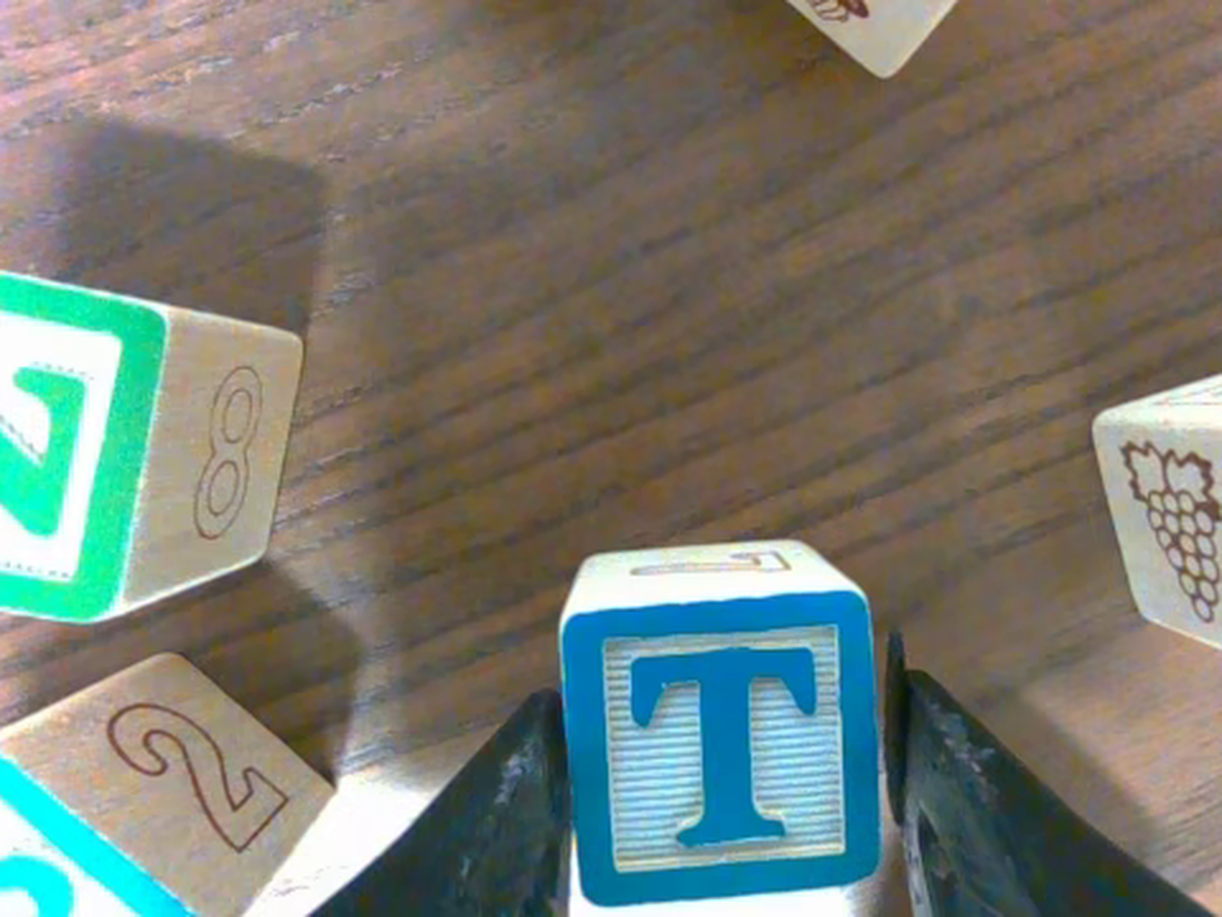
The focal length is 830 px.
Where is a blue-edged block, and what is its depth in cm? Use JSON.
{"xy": [724, 785], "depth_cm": 7.9}
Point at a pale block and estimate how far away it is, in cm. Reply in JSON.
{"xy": [100, 406], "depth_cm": 7.3}
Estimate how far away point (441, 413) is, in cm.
10.5
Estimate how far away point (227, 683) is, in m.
0.10
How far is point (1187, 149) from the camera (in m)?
0.11
